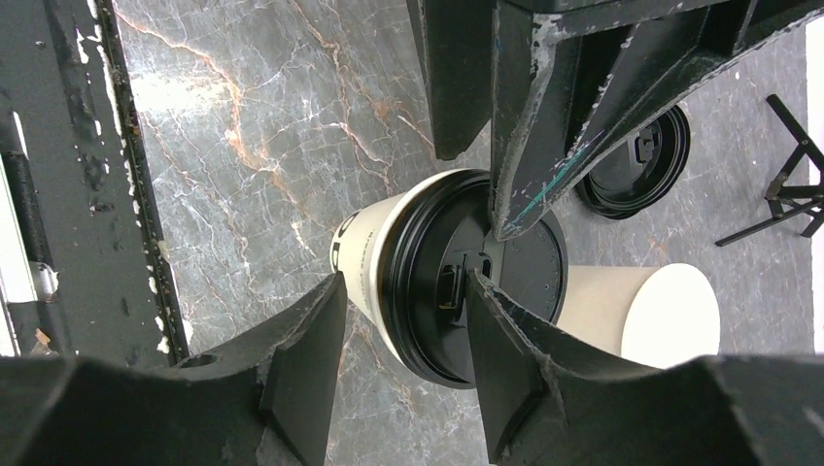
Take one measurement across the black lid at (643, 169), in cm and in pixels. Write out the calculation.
Real size ≈ 9.6 cm
Opposite edges: (592, 207), (689, 136)
Size in the image = √((689 − 592)² + (207 − 136)²) = 120 px
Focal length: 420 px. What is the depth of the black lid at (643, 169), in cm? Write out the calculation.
Distance from the camera = focal length × real size / size in the image = 420 × 9.6 / 120 = 33.6 cm
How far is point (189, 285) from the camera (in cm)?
22.8
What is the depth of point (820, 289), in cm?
54.8
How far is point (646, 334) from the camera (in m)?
0.226
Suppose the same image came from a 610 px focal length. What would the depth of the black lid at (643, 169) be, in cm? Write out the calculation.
Distance from the camera = focal length × real size / size in the image = 610 × 9.6 / 120 = 48.8 cm
